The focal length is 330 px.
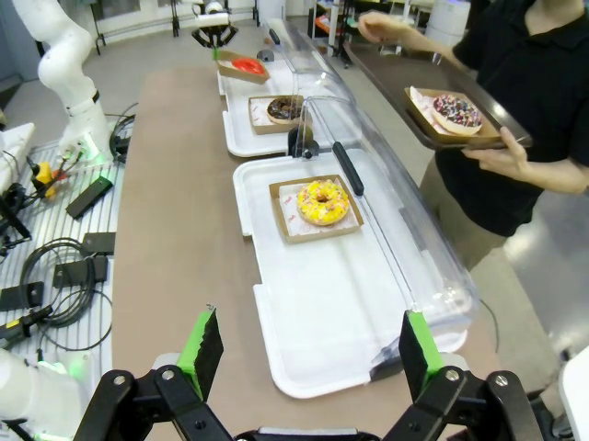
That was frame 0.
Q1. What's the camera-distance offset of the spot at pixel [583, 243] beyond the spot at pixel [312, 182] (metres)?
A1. 1.105 m

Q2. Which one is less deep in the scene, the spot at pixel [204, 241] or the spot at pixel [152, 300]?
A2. The spot at pixel [152, 300]

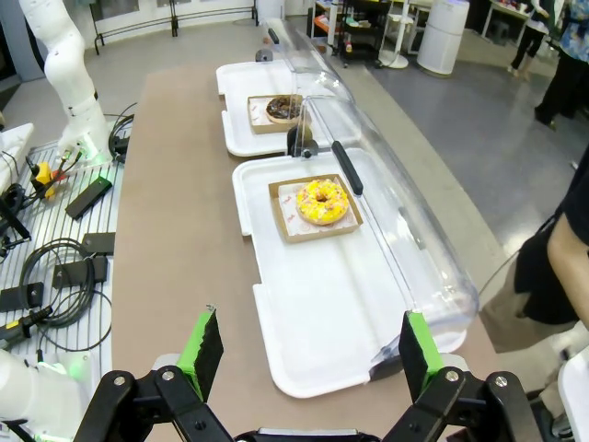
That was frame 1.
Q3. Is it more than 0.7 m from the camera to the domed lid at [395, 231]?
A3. No

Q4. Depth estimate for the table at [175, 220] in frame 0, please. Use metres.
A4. 0.603 m

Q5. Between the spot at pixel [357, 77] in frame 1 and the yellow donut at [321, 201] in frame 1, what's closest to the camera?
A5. The yellow donut at [321, 201] in frame 1

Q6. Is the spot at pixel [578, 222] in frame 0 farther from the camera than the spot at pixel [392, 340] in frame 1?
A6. Yes

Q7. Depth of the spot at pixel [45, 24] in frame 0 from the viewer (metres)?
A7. 0.524 m

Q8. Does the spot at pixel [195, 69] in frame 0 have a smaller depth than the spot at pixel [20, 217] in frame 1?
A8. No

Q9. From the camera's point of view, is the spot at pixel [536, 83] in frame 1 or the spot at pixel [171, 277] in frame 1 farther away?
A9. The spot at pixel [536, 83] in frame 1

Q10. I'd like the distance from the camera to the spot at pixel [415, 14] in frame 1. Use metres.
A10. 2.904 m

